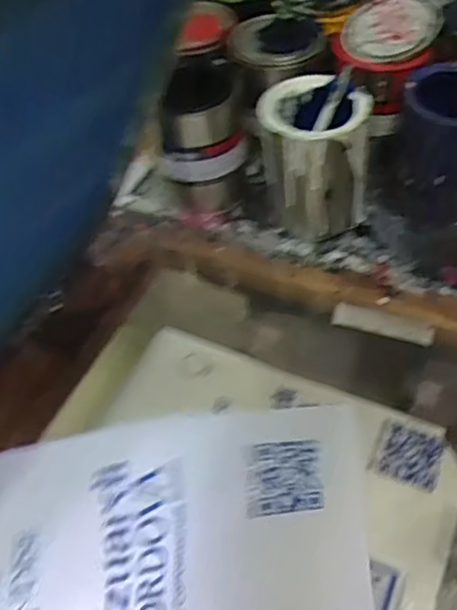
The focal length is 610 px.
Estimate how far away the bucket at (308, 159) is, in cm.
66.2
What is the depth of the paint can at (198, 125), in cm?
68.6
